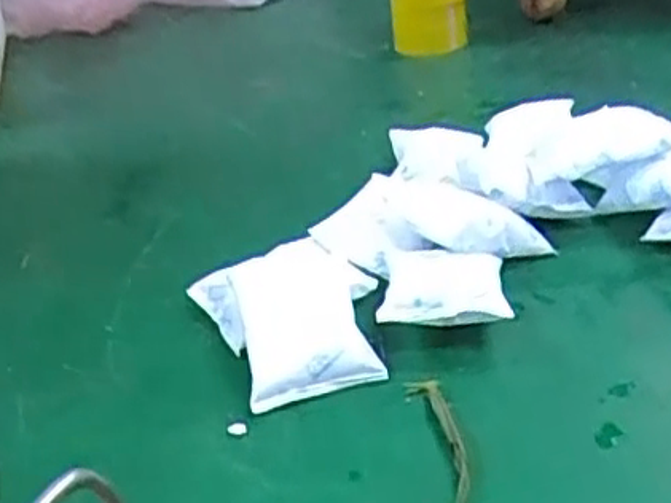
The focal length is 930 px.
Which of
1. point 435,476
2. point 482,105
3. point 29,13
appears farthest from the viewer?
point 29,13

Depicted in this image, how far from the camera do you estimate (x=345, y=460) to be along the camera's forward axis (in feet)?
2.505

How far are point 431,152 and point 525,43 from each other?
1.594 feet

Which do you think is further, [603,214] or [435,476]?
[603,214]

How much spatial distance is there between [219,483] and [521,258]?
15.83 inches

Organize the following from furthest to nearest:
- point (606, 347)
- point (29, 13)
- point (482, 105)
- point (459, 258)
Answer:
1. point (29, 13)
2. point (482, 105)
3. point (459, 258)
4. point (606, 347)

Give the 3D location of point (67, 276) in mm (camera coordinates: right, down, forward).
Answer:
(-337, 31, 1181)

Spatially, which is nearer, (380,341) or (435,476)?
(435,476)

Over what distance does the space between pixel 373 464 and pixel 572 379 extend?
0.192 m

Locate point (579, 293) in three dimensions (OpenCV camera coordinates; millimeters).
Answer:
(243, 42, 918)

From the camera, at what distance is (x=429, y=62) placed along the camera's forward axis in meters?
1.540

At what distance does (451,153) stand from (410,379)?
38.7cm

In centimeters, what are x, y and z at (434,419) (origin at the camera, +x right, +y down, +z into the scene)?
(8.4, 14.3, 78.8)

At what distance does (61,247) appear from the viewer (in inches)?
46.18

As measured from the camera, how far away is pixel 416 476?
2.423 ft

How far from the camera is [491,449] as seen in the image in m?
0.752

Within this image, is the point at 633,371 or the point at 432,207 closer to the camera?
the point at 633,371

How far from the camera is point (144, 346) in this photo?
94.2 cm

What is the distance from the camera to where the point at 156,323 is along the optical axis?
98.5 cm

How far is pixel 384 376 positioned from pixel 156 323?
0.896ft

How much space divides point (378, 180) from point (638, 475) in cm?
48.8

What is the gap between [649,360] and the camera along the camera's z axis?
81.4 cm

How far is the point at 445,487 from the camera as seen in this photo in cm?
72.7
